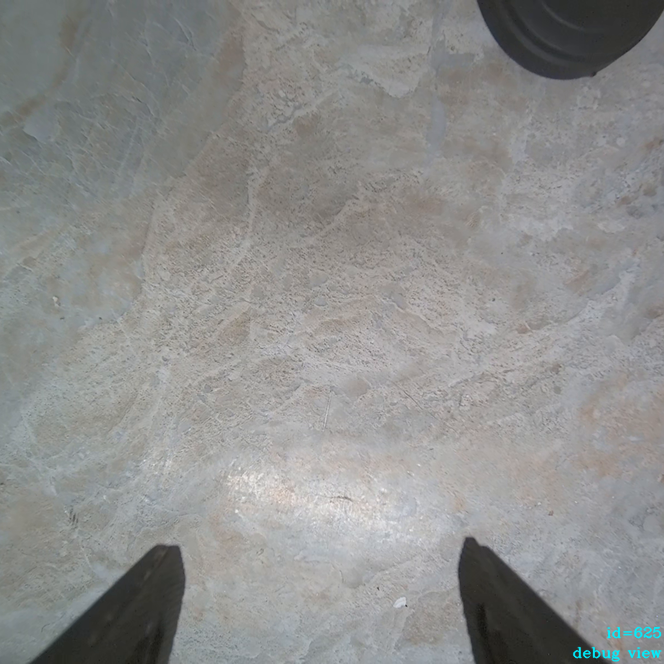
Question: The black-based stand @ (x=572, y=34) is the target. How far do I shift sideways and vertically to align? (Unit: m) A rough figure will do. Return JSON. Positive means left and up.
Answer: {"left_m": -0.12, "up_m": 0.14}

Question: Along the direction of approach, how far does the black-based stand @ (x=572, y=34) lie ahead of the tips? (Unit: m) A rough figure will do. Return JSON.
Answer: {"result_m": 0.17}

